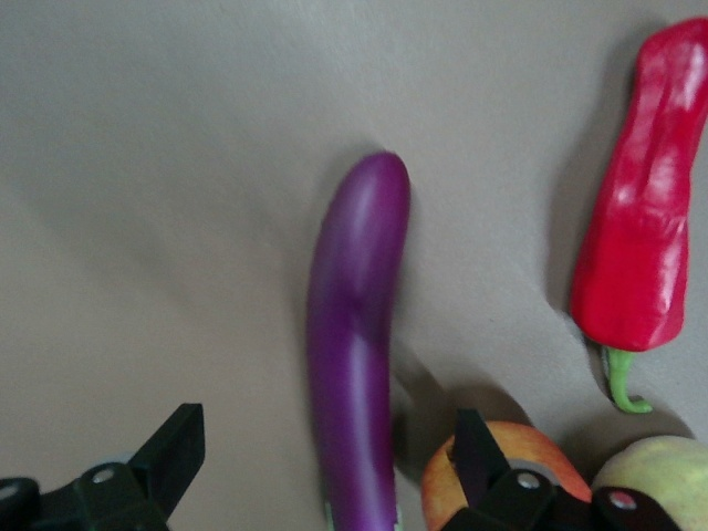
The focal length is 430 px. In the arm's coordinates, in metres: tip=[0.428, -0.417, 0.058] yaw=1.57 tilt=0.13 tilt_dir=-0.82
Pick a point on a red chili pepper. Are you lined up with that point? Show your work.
Red chili pepper: pixel (631, 279)
Spot straight below the gripper: (340, 397)
Error right in the image: about 0.125 m
Error up in the image: about 0.053 m
Image right, in the arm's axes = (cos(yaw), sin(yaw)) = (cos(1.57), sin(1.57)) = (0.001, 1.000)
Image up, in the arm's axes = (-sin(yaw), cos(yaw)) = (-1.000, 0.001)
Move = error right * image right + error up * image up = 0.125 * (0.001, 1.000) + 0.053 * (-1.000, 0.001) = (-0.053, 0.125) m
Goal = tip + move = (0.428, -0.417) + (-0.053, 0.125) = (0.375, -0.292) m
Length of the move = sqrt((-0.053)^2 + 0.125^2) = 0.136 m
Lined up (within 0.02 m)? 0.136 >= 0.02, so no
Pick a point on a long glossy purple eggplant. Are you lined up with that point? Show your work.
Long glossy purple eggplant: pixel (362, 232)
Spot straight below the gripper: (340, 397)
Error right in the image: about 0.011 m
Error up in the image: about 0.074 m
Image right, in the arm's axes = (cos(yaw), sin(yaw)) = (cos(1.57), sin(1.57)) = (0.001, 1.000)
Image up, in the arm's axes = (-sin(yaw), cos(yaw)) = (-1.000, 0.001)
Move = error right * image right + error up * image up = 0.011 * (0.001, 1.000) + 0.074 * (-1.000, 0.001) = (-0.074, 0.011) m
Goal = tip + move = (0.428, -0.417) + (-0.074, 0.011) = (0.354, -0.406) m
Length of the move = sqrt((-0.074)^2 + 0.011^2) = 0.075 m
Lined up (within 0.02 m)? 0.075 >= 0.02, so no
